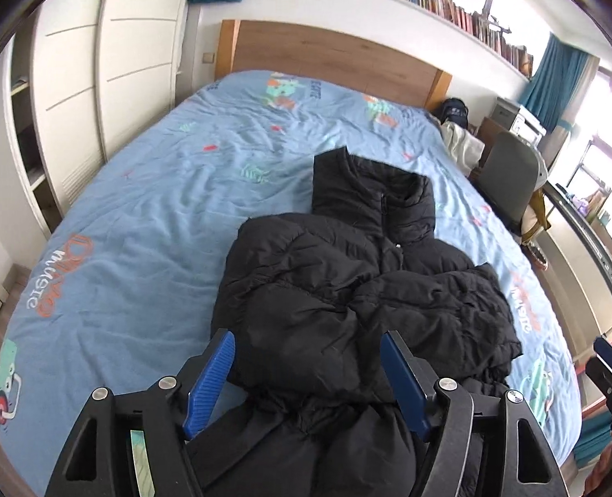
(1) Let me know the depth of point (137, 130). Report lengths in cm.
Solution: ~102.2 centimeters
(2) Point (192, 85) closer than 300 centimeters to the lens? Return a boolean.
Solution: true
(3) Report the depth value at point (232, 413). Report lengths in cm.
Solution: ~22.5 centimeters
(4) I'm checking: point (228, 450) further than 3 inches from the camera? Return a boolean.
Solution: true
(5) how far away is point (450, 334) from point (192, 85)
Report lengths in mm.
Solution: ~2022 millimeters
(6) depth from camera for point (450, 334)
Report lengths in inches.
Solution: ~9.6 inches
